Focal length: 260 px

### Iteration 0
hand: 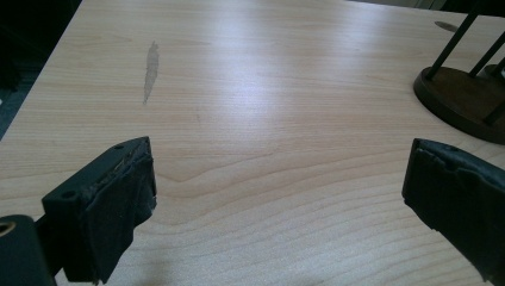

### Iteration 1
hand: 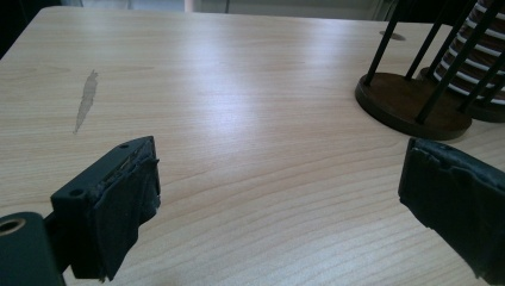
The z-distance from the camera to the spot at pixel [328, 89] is 27.6 centimeters.
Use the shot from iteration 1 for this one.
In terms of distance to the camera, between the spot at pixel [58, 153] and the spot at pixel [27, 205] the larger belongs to the spot at pixel [58, 153].
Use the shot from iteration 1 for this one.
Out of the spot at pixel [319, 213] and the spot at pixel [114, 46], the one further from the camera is the spot at pixel [114, 46].
